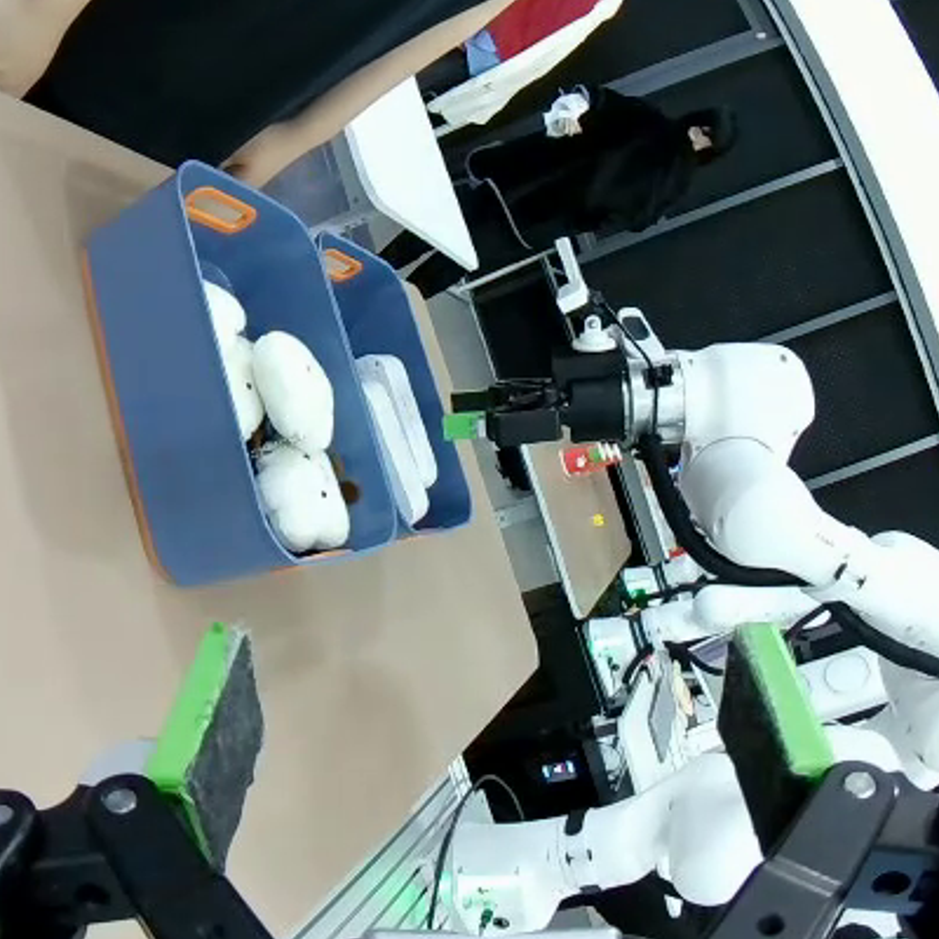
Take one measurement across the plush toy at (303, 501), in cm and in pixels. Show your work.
Physical span ≈ 8.4 cm
Opposite edges: (283, 441), (319, 548)
Apparent span = sqrt((319 - 283)^2 + (548 - 441)^2) = 113 px
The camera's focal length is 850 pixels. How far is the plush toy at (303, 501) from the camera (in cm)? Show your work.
Distance from the camera = focal length * physical span / apparent span = 850 * 8.4 / 113 = 63.2 cm
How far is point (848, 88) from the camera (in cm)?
419.7
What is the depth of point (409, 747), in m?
0.742
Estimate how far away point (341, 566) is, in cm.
74.1
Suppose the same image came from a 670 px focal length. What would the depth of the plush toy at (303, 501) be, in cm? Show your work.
Distance from the camera = focal length * physical span / apparent span = 670 * 8.4 / 113 = 49.8 cm
